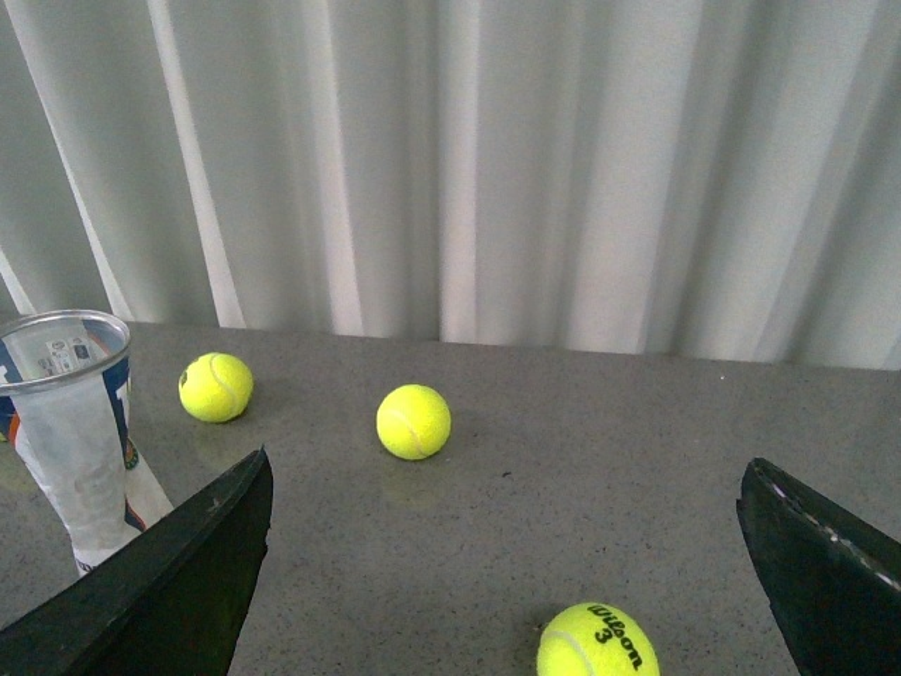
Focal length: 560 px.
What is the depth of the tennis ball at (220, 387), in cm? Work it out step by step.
Physical span ≈ 6.8 cm
Opposite edges: (179, 387), (252, 387)
Span in pixels = 252 - 179 = 73 px
Depth = focal length * physical span / span in pixels = 560 * 6.8 / 73 = 52.2 cm
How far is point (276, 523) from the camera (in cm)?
45.8
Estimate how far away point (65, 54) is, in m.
0.575
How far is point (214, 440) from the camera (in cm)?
55.2
